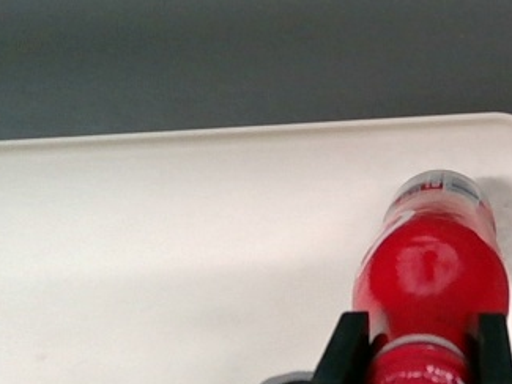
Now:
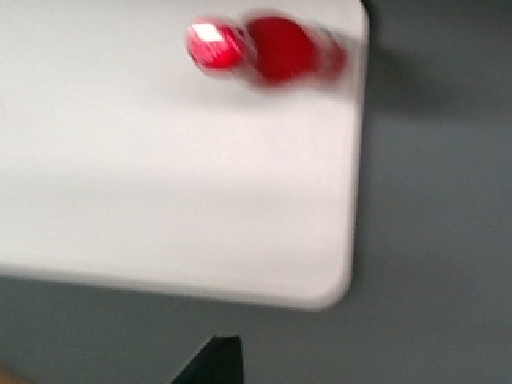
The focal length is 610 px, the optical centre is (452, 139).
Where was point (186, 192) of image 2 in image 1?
out of view
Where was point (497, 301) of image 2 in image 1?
out of view
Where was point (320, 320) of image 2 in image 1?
out of view
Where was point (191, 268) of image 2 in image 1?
out of view
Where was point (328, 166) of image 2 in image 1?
out of view
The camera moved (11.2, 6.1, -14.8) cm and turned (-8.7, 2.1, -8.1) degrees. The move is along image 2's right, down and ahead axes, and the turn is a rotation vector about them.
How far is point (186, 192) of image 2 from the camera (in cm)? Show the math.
Same point in image 1: out of view, so can't triangulate
Depth: about 49.8 cm
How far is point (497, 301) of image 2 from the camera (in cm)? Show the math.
Same point in image 1: out of view, so can't triangulate
Depth: about 50.0 cm
